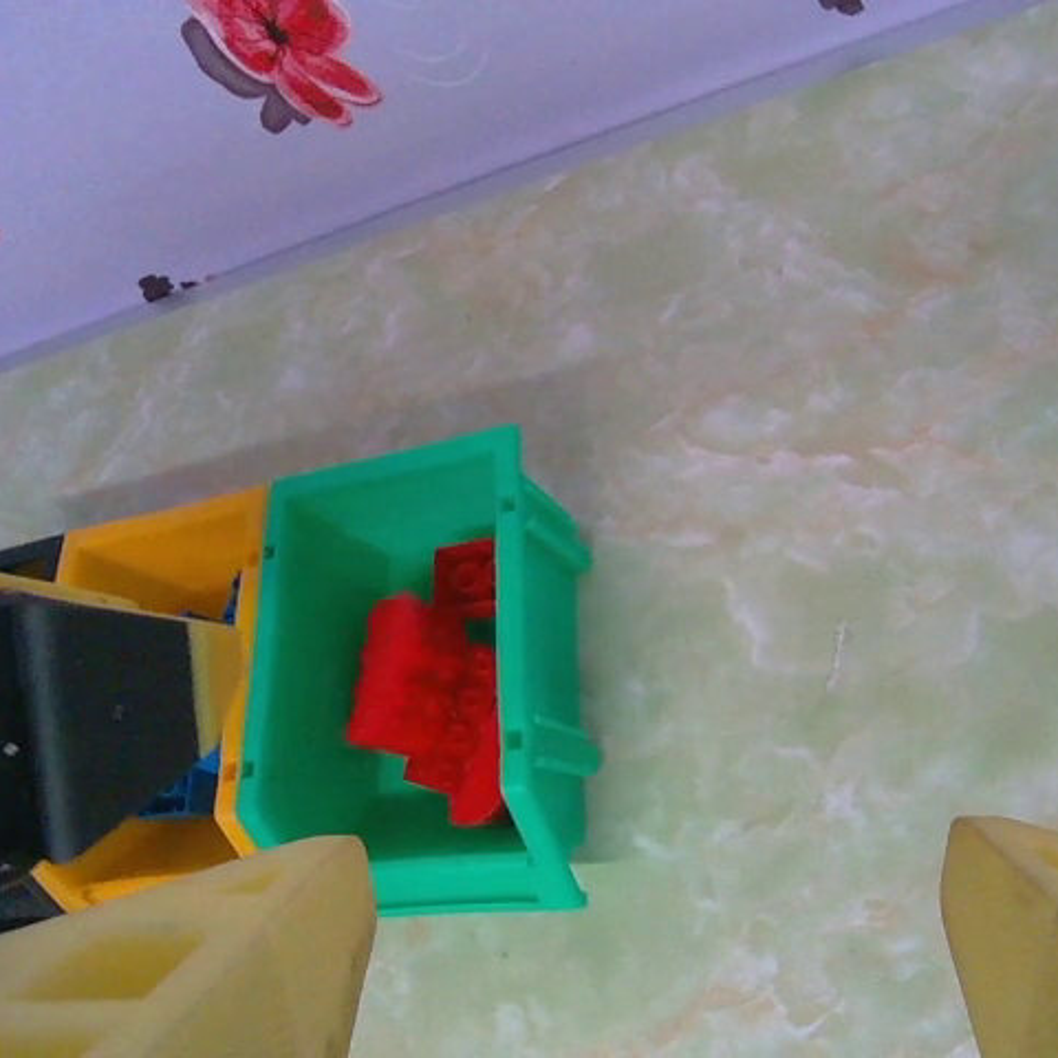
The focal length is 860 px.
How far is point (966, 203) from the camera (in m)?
0.39
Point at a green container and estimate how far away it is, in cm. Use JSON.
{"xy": [355, 530], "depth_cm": 40.0}
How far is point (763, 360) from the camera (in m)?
0.40
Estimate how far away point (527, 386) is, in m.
0.44
